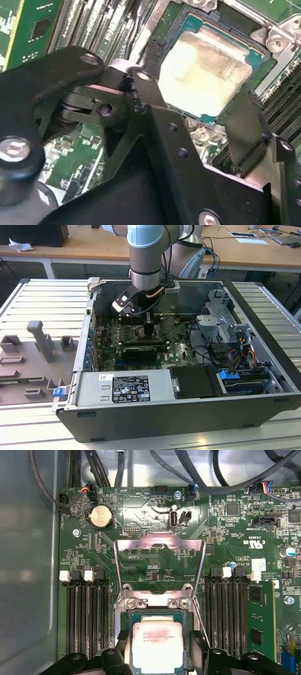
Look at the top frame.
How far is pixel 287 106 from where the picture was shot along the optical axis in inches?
6.43

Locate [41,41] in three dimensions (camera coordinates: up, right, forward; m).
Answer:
(0.034, -0.052, 0.144)

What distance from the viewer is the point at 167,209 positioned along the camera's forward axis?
2.63 inches

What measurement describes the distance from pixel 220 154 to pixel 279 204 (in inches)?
4.48

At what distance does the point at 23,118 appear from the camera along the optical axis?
2.80 inches

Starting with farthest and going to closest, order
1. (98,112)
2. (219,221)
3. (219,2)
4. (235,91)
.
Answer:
(235,91) → (219,2) → (98,112) → (219,221)

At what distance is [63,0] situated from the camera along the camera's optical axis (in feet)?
0.453

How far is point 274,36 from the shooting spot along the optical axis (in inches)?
5.32

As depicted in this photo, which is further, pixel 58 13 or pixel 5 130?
pixel 58 13

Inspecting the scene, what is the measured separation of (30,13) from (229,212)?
10.6 cm

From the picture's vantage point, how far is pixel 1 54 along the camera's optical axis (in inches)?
6.58

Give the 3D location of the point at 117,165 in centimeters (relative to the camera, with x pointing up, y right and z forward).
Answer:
(-1.8, -1.1, 9.9)

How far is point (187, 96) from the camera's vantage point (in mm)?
160

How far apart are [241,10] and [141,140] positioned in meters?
0.083

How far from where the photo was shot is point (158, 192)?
2.85 inches

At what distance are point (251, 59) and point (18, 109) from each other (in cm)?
11.3

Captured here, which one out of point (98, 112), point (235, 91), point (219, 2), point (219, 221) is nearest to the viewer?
point (219, 221)

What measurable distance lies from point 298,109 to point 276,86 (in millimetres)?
22

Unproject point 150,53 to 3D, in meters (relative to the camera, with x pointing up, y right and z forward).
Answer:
(0.031, 0.000, 0.152)

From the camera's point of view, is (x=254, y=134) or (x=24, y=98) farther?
(x=254, y=134)

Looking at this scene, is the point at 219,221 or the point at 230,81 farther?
the point at 230,81

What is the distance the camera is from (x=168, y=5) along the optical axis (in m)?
0.138
